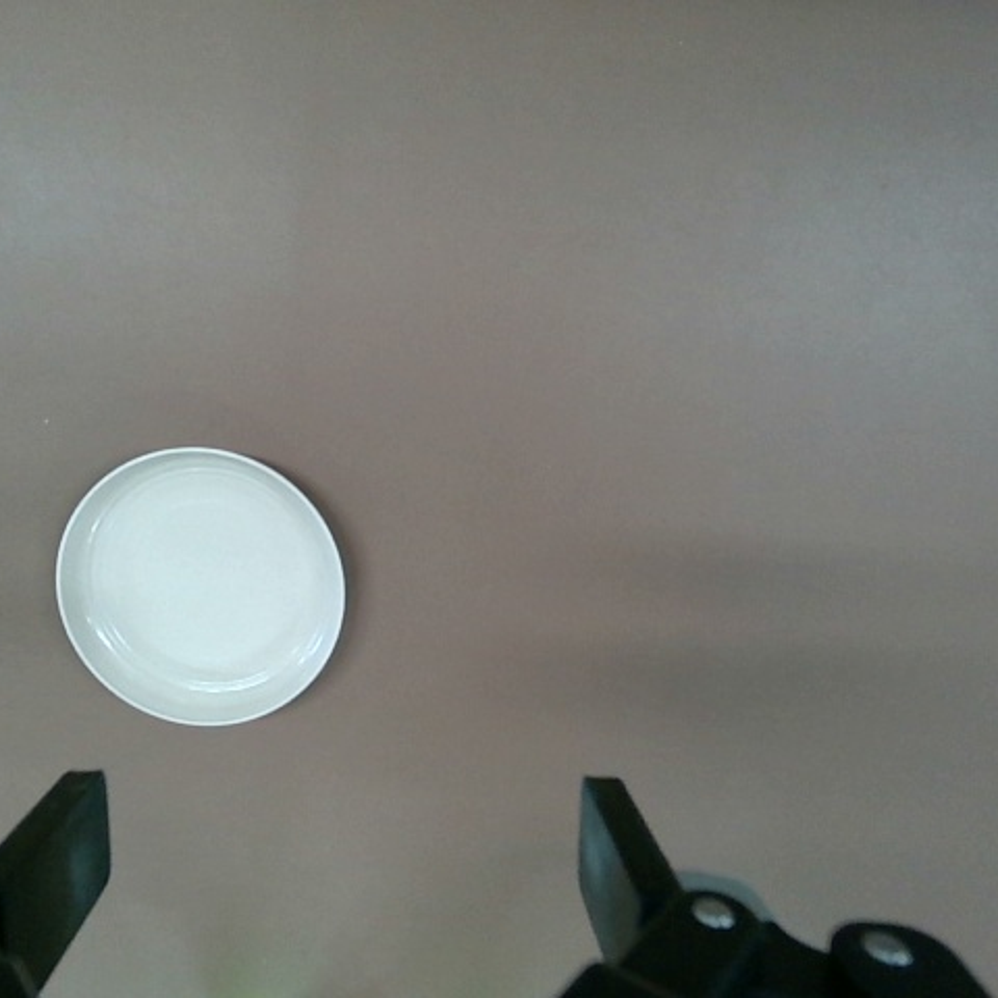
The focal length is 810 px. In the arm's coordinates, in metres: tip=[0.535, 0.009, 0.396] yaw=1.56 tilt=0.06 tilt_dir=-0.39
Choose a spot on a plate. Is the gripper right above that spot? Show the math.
Plate: pixel (198, 562)
Where the gripper would land: (396, 489)
Error right in the image ≈ -0.140 m
Error up in the image ≈ -0.051 m
Image right, in the arm's axes = (cos(yaw), sin(yaw)) = (cos(1.56), sin(1.56)) = (0.011, 1.000)
Image up, in the arm's axes = (-sin(yaw), cos(yaw)) = (-1.000, 0.011)
Move = error right * image right + error up * image up = -0.140 * (0.011, 1.000) + (-0.051) * (-1.000, 0.011) = (0.049, -0.141) m
Target = tip + move = (0.535, 0.009) + (0.049, -0.141) = (0.584, -0.132) m
Length of the move = sqrt(0.049^2 + (-0.141)^2) = 0.149 m
Lined up (within 0.02 m)? 0.149 >= 0.02, so no
